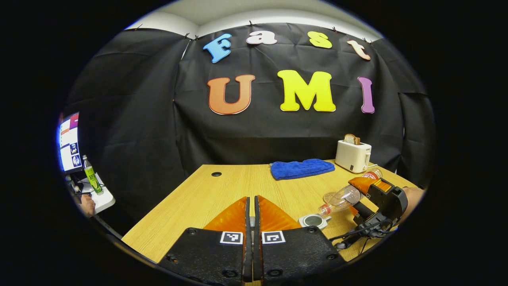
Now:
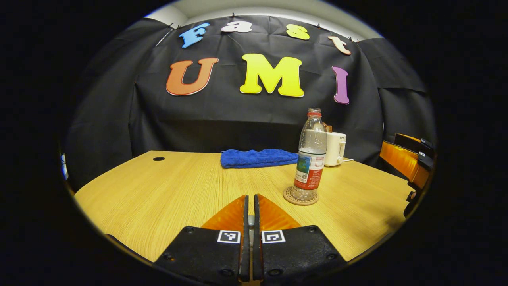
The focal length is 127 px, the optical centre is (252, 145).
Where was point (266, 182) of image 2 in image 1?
[310, 190]
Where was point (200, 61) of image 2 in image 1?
[237, 78]
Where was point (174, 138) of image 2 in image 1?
[224, 153]
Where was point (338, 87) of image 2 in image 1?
[365, 98]
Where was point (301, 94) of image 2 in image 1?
[334, 109]
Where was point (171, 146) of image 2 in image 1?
[221, 160]
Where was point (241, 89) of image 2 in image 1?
[282, 108]
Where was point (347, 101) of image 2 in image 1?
[372, 110]
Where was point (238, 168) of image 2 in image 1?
[287, 179]
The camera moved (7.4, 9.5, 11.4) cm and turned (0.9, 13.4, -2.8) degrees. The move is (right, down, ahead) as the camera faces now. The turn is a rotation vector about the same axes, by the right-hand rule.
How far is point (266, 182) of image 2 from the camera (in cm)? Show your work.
Same point in image 1: (310, 190)
Lens distortion: too large to triangulate
Depth ≈ 35.2 cm
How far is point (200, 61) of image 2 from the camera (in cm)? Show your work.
Same point in image 1: (237, 78)
Lens distortion: too large to triangulate
Depth ≈ 54.0 cm
